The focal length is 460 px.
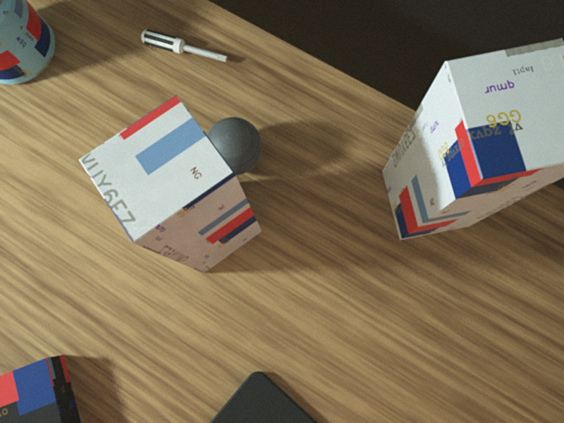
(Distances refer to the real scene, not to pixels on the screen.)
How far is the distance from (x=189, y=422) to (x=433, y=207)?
0.292 metres

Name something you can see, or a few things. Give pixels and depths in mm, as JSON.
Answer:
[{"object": "box", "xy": [480, 139], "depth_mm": 252}, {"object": "ball", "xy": [237, 143], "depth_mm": 421}, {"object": "screwdriver", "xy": [175, 44], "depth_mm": 491}]

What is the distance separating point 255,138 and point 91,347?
10.04 inches

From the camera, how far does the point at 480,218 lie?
410mm

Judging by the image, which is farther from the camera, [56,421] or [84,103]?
[84,103]

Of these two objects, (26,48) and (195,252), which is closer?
(195,252)

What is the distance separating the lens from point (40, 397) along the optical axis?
403mm

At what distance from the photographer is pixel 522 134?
0.825 ft

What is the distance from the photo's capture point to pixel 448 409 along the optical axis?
1.364ft

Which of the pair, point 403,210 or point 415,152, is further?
point 403,210

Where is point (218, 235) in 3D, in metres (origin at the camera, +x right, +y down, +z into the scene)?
(-0.051, 0.019, 0.362)

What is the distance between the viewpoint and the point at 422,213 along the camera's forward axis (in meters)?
0.361

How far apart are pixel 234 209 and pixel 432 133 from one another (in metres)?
0.147

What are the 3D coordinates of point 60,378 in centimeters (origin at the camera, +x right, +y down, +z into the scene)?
(-20.3, 15.3, 41.9)

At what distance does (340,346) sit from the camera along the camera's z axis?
1.415 feet

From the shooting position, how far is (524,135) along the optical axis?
251 millimetres

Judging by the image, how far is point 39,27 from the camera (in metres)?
0.477

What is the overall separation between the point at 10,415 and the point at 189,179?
0.301 meters
